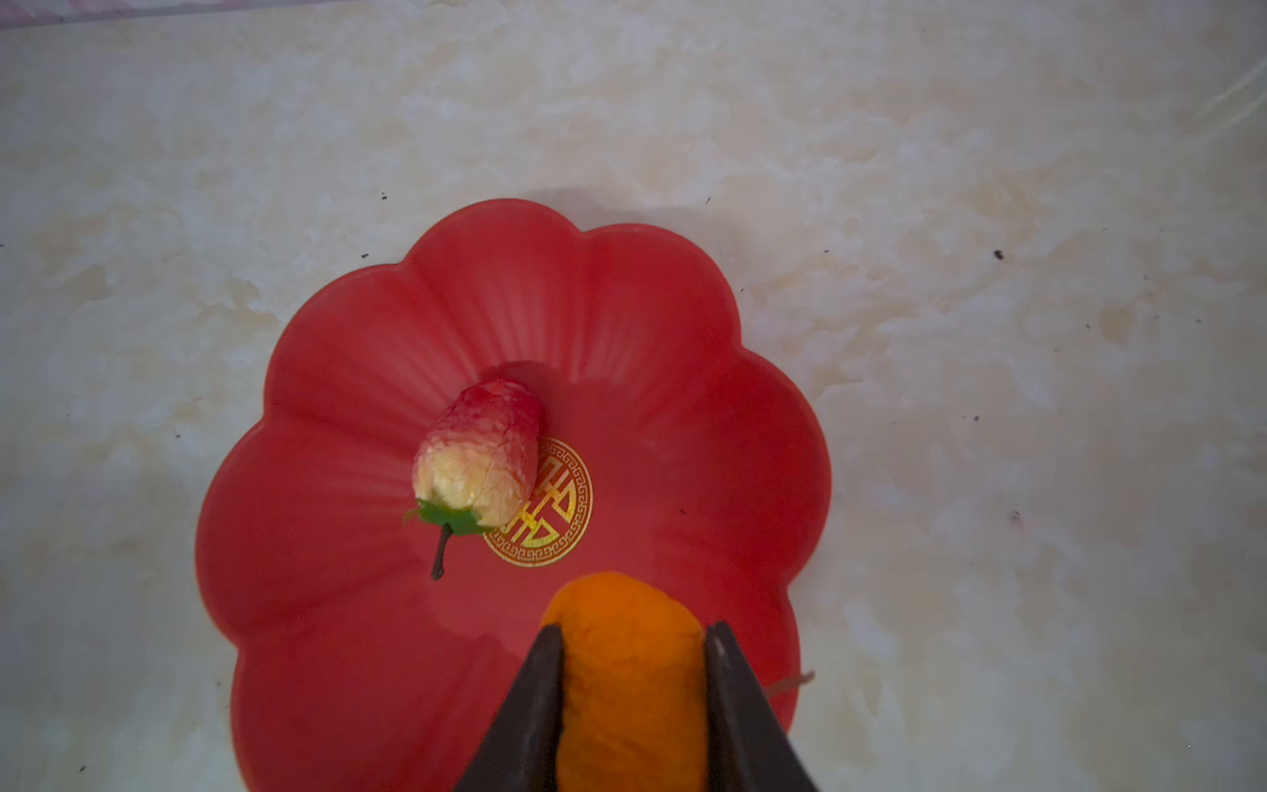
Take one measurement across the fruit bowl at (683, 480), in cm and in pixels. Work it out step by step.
True span ≈ 24.9 cm
Edge pixels: (200, 582), (794, 386)
Span in the image = √((794 - 200)² + (582 - 386)²) = 626 px
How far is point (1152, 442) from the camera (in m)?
0.204
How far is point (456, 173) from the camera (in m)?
0.282
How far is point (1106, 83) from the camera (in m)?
0.252
